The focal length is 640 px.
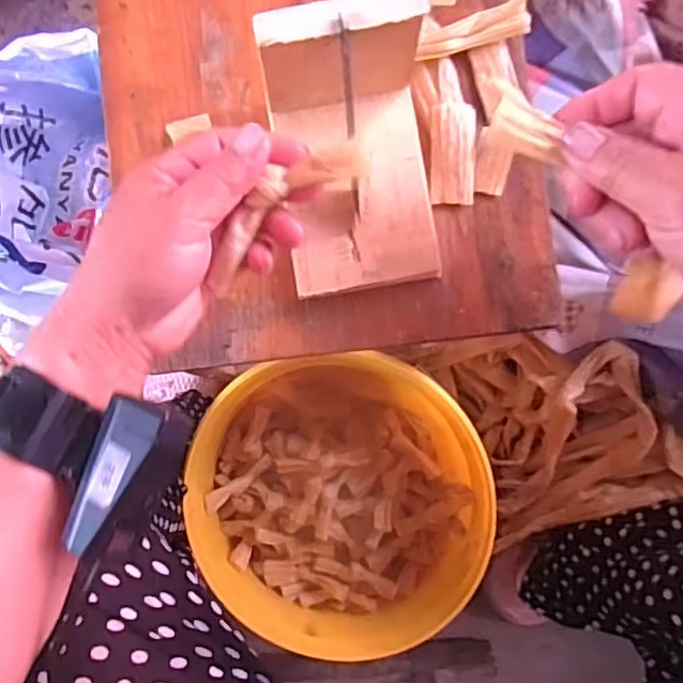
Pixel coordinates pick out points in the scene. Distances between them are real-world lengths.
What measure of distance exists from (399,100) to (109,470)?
0.247 m

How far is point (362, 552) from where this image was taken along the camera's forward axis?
0.608m

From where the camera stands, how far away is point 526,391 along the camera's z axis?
718 millimetres

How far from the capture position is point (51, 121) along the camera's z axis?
584 millimetres

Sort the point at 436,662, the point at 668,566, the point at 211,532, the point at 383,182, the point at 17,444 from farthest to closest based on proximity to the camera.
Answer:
the point at 436,662
the point at 211,532
the point at 668,566
the point at 383,182
the point at 17,444

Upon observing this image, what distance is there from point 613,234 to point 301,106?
167mm

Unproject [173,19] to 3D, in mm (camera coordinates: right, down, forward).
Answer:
(-105, -191, 377)

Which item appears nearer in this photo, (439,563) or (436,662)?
(439,563)

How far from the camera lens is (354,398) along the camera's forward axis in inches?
24.81

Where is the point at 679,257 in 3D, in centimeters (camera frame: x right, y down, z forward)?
(12.2, -3.1, 28.1)

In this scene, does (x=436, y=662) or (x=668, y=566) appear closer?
(x=668, y=566)

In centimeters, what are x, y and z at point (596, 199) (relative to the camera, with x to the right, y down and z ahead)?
(10.3, -6.0, 31.1)

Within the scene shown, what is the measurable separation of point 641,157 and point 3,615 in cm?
32.0

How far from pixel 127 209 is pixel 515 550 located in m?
0.612

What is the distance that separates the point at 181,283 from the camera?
280mm

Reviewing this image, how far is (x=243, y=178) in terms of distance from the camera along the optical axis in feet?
0.930

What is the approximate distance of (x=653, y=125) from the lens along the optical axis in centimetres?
30.4

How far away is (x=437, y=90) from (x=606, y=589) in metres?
0.440

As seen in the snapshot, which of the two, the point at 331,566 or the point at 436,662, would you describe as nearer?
the point at 331,566

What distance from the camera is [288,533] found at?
0.611m

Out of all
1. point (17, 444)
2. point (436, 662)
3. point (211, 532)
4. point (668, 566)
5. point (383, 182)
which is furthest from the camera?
point (436, 662)

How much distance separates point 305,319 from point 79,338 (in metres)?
0.137

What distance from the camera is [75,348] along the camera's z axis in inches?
10.29
